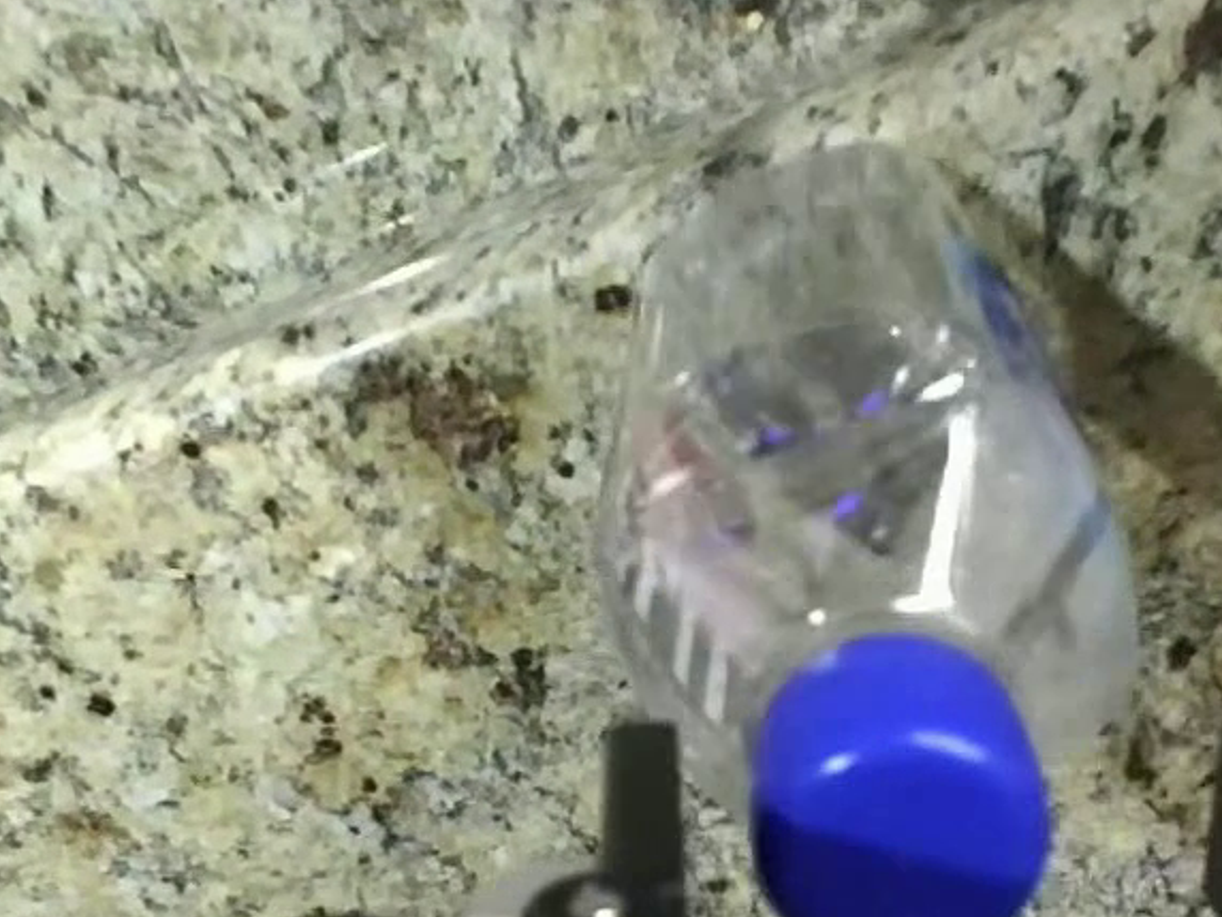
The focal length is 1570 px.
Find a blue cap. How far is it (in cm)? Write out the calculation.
Location: (898, 787)
Edge pixels: (753, 799), (1047, 799)
Span in the image = 1047 − 753 = 294 px
Physical span ≈ 2.9 cm
Distance = focal length × physical span ÷ span in the image = 1570 × 2.9 ÷ 294 = 15.5 cm
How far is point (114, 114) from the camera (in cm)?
40.7
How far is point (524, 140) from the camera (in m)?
0.409
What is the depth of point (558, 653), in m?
0.354
